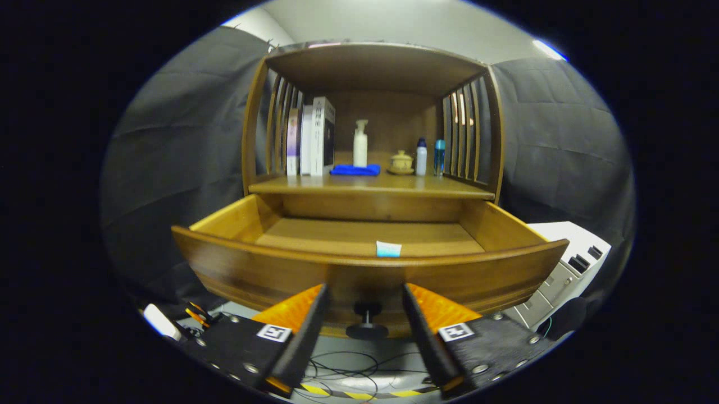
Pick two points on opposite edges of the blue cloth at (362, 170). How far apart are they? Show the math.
Actual span ≈ 14.2 cm
Edges: (332, 170), (380, 170)
Span in pixels = 380 − 332 = 48 px
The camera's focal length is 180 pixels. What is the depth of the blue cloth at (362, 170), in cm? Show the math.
Distance from the camera = focal length × actual span ÷ span in pixels = 180 × 14.2 ÷ 48 = 53.2 cm
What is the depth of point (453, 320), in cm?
7.3
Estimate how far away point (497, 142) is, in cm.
29.2
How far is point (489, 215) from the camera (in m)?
0.318
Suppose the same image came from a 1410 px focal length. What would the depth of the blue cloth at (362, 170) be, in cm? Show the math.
Distance from the camera = focal length × actual span ÷ span in pixels = 1410 × 14.2 ÷ 48 = 417.1 cm
